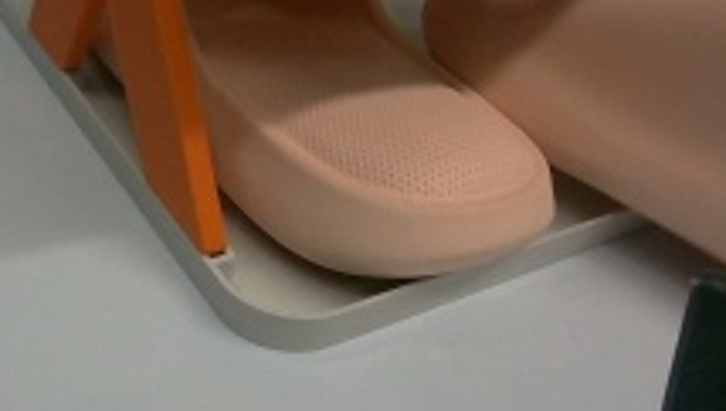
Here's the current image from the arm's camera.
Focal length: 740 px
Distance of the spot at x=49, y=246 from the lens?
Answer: 19 cm
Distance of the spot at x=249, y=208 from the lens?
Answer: 20 cm
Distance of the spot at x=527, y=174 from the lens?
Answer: 20 cm
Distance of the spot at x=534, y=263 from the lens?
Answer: 23 cm
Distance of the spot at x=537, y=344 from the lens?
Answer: 20 cm
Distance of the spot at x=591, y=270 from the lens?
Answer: 23 cm
